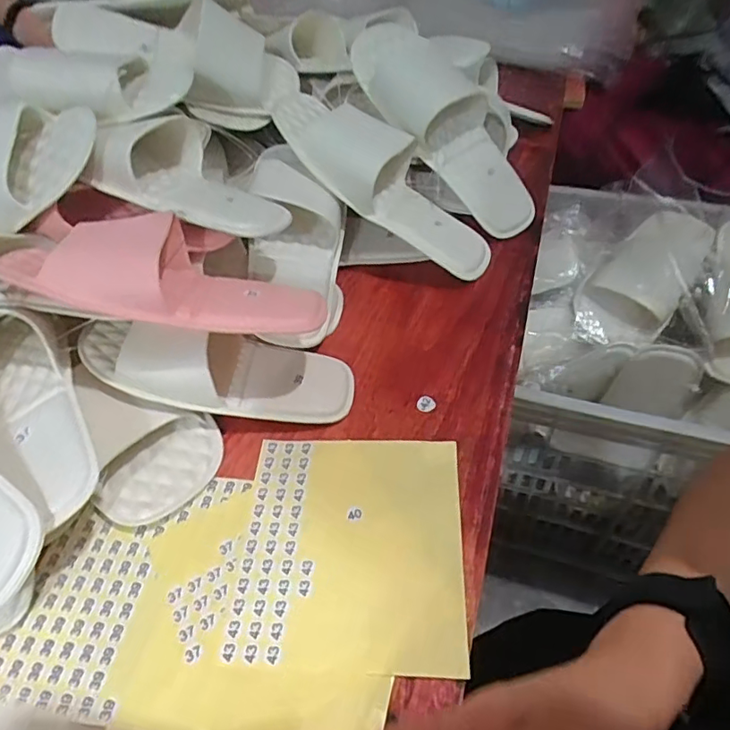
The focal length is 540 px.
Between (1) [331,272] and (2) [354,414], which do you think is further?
(1) [331,272]

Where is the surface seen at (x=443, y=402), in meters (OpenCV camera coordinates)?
(0.067, 0.032, 0.467)

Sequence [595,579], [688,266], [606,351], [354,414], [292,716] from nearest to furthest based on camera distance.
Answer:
[292,716]
[354,414]
[606,351]
[688,266]
[595,579]

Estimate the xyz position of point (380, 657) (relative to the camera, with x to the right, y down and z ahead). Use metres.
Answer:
(0.010, 0.179, 0.334)

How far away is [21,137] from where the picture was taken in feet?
1.564

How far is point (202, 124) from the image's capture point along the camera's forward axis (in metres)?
0.580

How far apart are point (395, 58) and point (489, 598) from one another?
78.2cm

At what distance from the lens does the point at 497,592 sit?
2.811 ft

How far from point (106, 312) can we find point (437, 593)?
0.297 m

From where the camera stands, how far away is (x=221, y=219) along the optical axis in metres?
0.446

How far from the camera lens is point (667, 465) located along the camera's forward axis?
630 mm

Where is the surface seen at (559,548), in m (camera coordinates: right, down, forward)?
(0.311, 0.294, 0.871)

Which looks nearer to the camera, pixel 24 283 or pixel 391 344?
pixel 24 283

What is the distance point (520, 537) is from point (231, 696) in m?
0.671

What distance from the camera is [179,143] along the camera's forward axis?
52.2cm

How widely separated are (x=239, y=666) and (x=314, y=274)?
0.344m

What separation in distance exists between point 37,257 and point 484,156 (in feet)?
1.532

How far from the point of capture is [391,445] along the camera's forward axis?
0.435 meters

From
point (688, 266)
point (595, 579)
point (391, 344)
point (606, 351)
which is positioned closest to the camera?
point (391, 344)

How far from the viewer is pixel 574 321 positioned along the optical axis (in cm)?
68.1

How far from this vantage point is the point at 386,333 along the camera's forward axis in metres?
0.529

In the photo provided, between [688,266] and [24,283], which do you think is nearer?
[24,283]

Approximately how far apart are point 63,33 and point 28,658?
1.927ft
